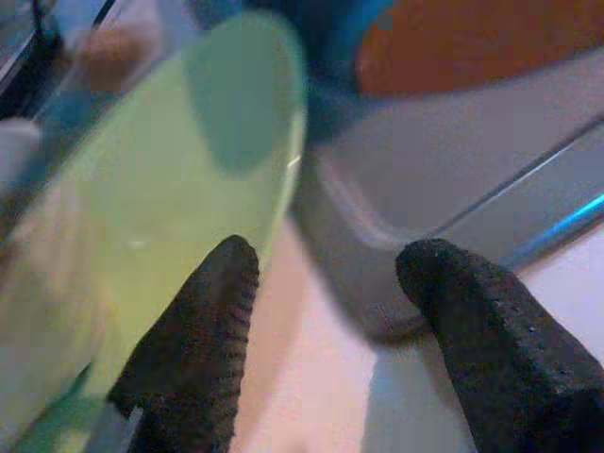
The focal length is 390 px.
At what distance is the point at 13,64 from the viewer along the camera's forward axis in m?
0.391

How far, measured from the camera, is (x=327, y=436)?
102 mm

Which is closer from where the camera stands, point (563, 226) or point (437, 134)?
point (563, 226)

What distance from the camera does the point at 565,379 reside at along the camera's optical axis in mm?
55

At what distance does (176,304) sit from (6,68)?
0.460 metres

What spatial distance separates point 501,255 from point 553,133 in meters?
0.036

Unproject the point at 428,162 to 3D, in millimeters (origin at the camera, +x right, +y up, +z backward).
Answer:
(37, 20, -115)

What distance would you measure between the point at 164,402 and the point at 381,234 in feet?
0.250

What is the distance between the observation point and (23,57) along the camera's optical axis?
0.392 metres

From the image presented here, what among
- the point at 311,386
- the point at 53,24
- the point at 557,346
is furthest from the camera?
the point at 53,24

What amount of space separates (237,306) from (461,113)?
87 millimetres

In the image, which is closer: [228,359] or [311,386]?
[228,359]

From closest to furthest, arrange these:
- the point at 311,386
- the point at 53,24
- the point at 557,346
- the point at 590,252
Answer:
the point at 557,346 → the point at 590,252 → the point at 311,386 → the point at 53,24

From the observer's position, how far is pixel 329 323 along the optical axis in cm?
11.2

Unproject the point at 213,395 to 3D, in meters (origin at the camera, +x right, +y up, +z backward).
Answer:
(-0.016, -0.029, -0.066)

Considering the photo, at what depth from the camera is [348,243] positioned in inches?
4.66

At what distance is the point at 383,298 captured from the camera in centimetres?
10.5

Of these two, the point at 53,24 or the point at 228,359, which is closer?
the point at 228,359

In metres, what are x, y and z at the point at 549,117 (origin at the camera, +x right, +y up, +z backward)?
(0.065, 0.029, -0.101)

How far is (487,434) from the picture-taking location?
0.070 metres

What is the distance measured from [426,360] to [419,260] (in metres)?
0.024

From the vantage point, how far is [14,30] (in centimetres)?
39.4

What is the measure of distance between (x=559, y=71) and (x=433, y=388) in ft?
0.300
